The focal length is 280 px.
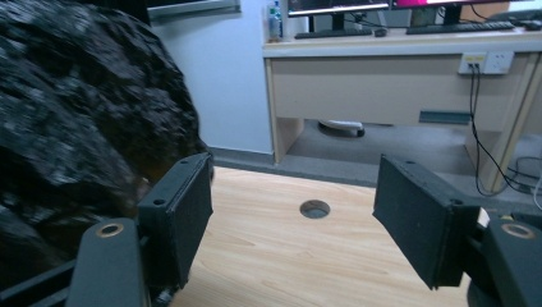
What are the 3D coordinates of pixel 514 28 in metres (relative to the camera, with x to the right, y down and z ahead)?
(1.032, -0.526, 1.167)

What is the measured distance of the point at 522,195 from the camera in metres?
1.332

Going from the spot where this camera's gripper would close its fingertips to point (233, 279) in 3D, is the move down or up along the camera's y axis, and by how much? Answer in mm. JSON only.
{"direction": "down", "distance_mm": 151}

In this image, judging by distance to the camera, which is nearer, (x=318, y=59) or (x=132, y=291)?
(x=132, y=291)

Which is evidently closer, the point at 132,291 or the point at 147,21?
the point at 132,291

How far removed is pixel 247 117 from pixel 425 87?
3.195 feet

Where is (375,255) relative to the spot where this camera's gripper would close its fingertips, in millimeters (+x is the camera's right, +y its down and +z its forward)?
(128, 127, 249)

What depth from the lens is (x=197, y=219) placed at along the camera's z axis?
0.086 meters

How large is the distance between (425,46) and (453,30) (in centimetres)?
27.3

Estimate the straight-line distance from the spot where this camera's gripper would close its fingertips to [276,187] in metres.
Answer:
0.414

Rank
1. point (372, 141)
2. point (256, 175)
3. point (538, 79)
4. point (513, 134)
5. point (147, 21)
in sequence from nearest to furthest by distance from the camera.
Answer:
1. point (256, 175)
2. point (538, 79)
3. point (513, 134)
4. point (147, 21)
5. point (372, 141)

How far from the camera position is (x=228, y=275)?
352mm

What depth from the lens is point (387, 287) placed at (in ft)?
1.049

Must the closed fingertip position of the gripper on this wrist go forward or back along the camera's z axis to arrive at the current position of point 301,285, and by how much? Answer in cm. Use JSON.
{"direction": "forward", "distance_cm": 21.9}

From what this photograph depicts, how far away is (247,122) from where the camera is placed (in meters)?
1.752

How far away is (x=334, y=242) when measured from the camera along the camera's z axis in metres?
0.388

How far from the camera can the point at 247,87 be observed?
1633mm

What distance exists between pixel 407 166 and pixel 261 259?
0.322m

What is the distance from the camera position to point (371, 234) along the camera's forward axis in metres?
0.394

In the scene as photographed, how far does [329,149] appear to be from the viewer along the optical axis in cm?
191.0

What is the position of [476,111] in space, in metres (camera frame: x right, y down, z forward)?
(0.923, -0.186, 1.235)

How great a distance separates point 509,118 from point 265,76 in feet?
3.790

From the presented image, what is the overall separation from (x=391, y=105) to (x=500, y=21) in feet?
2.068

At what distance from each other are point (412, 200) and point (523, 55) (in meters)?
1.432

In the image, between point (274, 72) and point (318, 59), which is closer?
point (318, 59)

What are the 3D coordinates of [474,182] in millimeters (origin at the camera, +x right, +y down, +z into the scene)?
(1071, 152, 1441)

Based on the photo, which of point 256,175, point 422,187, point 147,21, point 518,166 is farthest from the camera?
point 518,166
